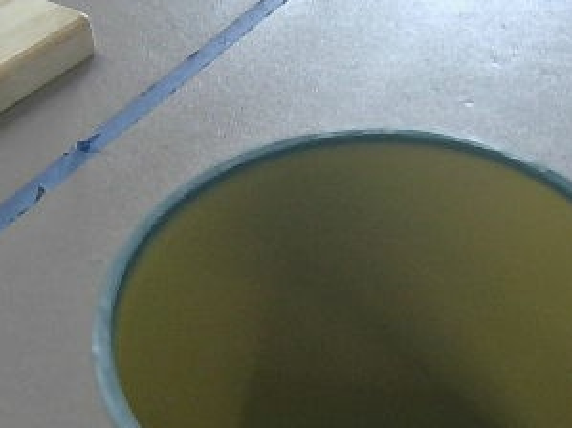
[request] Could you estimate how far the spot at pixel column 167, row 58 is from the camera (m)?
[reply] 0.394
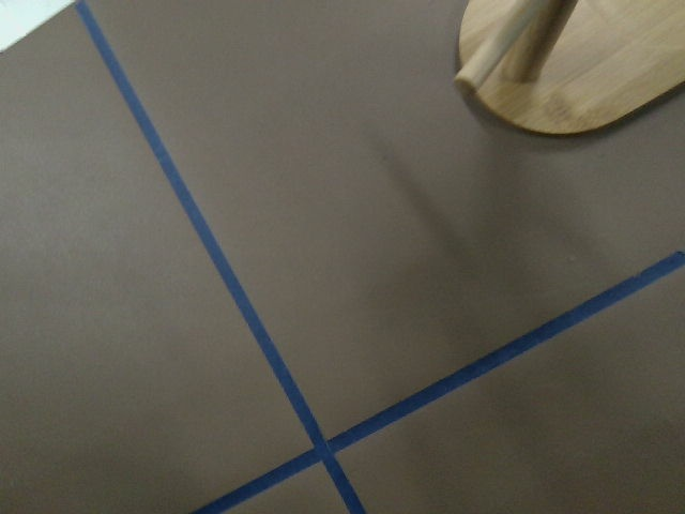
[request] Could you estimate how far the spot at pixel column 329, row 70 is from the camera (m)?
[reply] 0.356
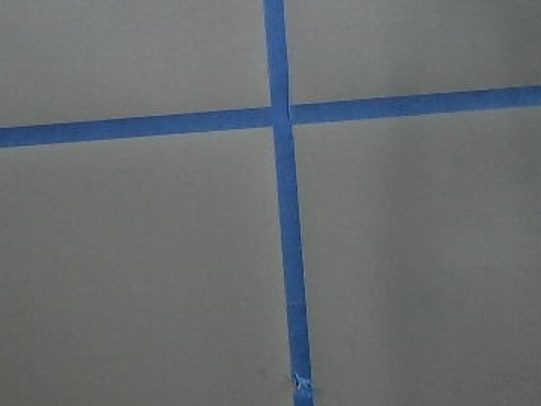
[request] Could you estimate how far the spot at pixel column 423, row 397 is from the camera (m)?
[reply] 0.348
